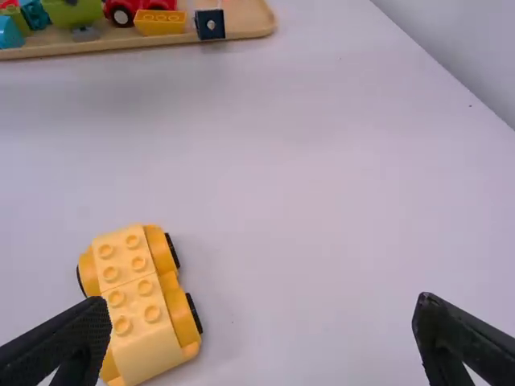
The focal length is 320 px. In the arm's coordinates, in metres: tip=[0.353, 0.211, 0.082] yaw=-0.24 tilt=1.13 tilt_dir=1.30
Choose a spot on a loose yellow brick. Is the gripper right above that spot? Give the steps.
Loose yellow brick: pixel (159, 22)
Spot straight below the gripper: (248, 379)
Gap right in the image ≈ -0.121 m
Gap up in the image ≈ 0.388 m
Image right, in the arm's axes = (cos(yaw), sin(yaw)) = (cos(-0.24), sin(-0.24)) = (0.971, -0.238)
Image up, in the arm's axes = (-sin(yaw), cos(yaw)) = (0.238, 0.971)
Move = gap right × image right + gap up × image up = -0.121 × (0.971, -0.238) + 0.388 × (0.238, 0.971) = (-0.025, 0.406) m
Goal = tip + move = (0.353, 0.211) + (-0.025, 0.406) = (0.328, 0.617) m
Distance to move = √((-0.025)² + 0.406²) = 0.407 m
Lined up (within 0.02 m)? 0.407 ≥ 0.02, so no
